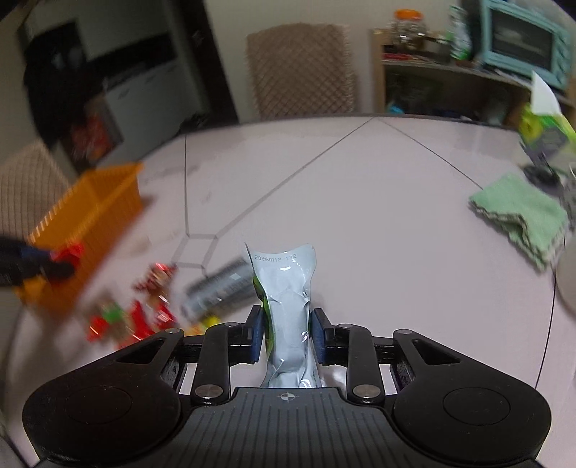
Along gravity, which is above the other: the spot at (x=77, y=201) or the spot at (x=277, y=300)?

The spot at (x=277, y=300).

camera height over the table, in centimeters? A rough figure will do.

Approximately 20 cm.

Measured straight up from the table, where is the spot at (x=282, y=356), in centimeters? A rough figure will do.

Approximately 8 cm.

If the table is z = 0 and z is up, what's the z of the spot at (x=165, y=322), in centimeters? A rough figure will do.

Approximately 2 cm.

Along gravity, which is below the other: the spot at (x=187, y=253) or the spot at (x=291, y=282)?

The spot at (x=187, y=253).

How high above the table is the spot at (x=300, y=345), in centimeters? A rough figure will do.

Approximately 8 cm.

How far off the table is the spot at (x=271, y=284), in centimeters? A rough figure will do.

Approximately 9 cm.

